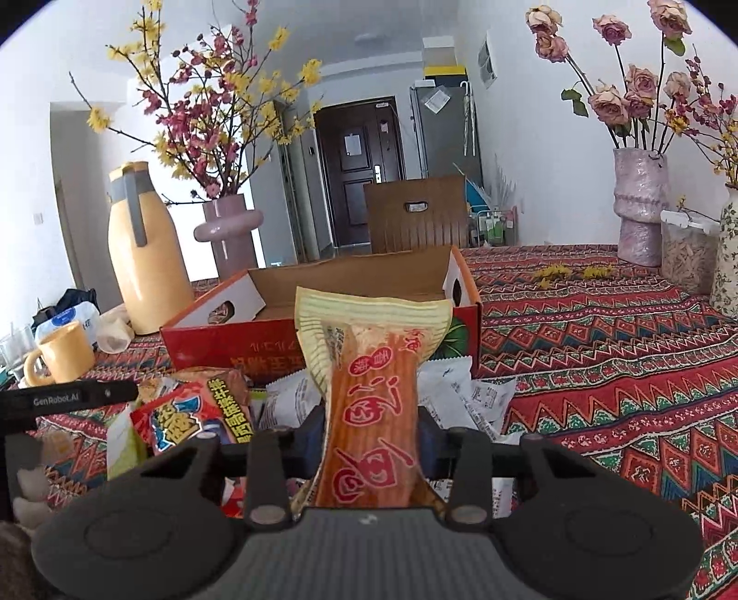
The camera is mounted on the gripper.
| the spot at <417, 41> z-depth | 2.83 meters |
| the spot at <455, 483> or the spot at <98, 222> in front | the spot at <455, 483> |
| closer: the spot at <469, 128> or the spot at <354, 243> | the spot at <469, 128> |
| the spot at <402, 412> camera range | 0.12 meters |
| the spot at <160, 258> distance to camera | 0.49 meters |
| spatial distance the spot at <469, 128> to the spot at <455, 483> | 3.23 meters |
